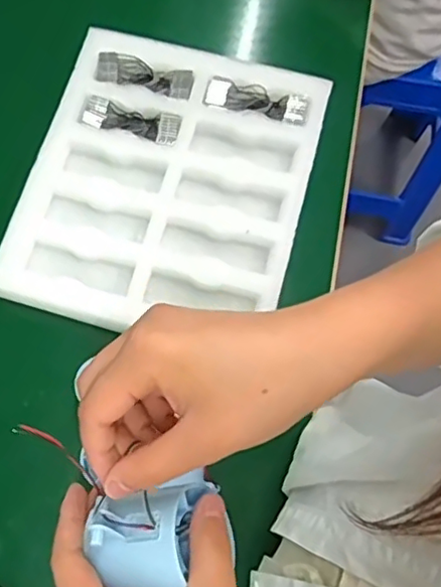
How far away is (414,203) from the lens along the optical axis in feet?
4.744

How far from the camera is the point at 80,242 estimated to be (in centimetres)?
60.5

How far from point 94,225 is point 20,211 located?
3.37 inches

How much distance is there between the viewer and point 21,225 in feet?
2.014

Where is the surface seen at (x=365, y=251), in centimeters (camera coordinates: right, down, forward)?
(34.3, -10.0, 158.8)

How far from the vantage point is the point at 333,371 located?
0.255m

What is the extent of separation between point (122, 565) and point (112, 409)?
0.243 ft

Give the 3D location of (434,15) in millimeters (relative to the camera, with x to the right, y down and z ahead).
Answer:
(312, -418, 1015)

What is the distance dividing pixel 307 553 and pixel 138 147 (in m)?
0.436

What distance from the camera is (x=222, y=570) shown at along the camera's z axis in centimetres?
24.9

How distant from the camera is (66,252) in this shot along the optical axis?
60.8 cm

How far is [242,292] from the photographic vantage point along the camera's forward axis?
2.016 feet

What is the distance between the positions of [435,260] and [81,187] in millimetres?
413

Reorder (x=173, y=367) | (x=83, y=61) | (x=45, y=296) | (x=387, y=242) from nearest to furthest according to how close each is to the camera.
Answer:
(x=173, y=367), (x=45, y=296), (x=83, y=61), (x=387, y=242)

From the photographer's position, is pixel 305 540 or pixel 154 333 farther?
pixel 305 540

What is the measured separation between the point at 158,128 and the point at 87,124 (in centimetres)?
7.8

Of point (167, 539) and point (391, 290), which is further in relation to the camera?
point (391, 290)

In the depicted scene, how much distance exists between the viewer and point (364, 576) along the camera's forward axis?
34.9 cm

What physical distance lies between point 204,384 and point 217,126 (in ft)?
1.625

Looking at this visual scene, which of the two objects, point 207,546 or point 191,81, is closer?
point 207,546

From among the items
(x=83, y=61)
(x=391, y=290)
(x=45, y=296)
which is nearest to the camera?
(x=391, y=290)

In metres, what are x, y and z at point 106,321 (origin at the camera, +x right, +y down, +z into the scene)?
(-0.113, 0.028, 0.581)

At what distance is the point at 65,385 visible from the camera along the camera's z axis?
59.2 centimetres
